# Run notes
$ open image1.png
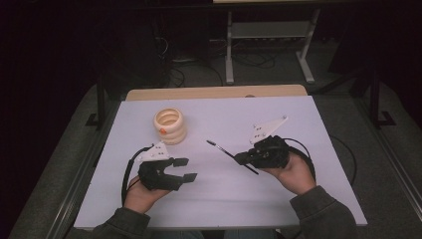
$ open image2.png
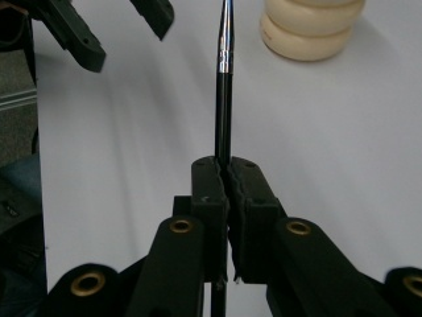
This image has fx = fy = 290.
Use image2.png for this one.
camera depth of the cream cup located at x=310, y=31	296 mm
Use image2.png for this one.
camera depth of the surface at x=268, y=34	326 mm
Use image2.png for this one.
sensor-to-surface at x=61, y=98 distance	312 mm
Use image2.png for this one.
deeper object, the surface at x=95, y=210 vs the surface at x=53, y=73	the surface at x=53, y=73
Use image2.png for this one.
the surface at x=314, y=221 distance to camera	241 mm
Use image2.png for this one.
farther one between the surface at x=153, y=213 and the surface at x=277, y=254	the surface at x=153, y=213
